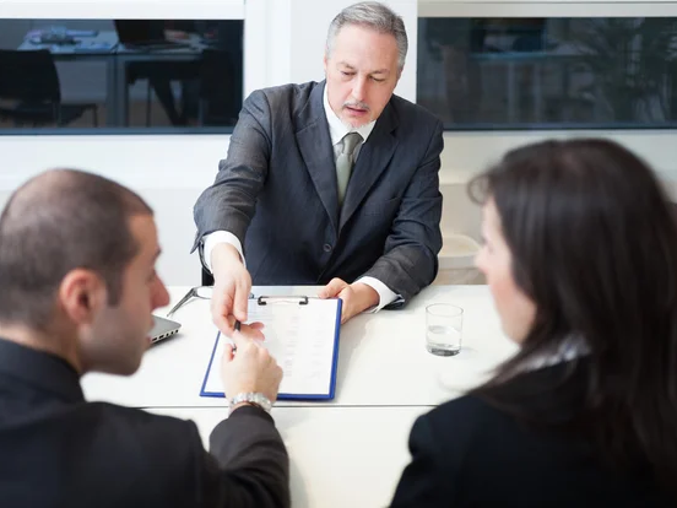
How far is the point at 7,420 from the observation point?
0.87 meters

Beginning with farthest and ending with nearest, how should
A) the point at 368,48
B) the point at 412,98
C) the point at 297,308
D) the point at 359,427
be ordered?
the point at 412,98, the point at 368,48, the point at 297,308, the point at 359,427

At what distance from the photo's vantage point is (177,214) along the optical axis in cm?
322

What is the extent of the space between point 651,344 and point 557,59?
2.84 meters

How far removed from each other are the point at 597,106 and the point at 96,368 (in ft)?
10.0

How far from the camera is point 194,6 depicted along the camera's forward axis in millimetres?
3252

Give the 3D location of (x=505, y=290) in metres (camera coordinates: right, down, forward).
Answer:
(0.21, 0.04, 1.01)

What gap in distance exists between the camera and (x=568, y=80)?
3.59 m

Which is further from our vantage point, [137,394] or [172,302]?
[172,302]

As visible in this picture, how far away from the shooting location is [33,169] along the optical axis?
334 centimetres

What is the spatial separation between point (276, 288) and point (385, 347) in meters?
0.41

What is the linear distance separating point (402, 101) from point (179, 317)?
1018 mm

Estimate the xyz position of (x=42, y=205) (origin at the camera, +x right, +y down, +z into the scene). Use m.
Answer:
(-0.35, -0.06, 0.98)

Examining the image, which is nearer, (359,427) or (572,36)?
(359,427)

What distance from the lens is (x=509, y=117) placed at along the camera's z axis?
3592 millimetres

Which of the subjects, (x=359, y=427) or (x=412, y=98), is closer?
(x=359, y=427)

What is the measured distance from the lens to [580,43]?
3521mm

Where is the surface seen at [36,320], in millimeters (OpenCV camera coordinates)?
(-360, 80, 971)

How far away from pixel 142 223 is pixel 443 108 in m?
2.65

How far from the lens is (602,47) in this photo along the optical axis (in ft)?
11.6

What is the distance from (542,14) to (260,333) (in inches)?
88.5

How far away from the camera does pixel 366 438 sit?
1.39 metres

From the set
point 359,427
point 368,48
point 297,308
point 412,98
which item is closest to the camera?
point 359,427
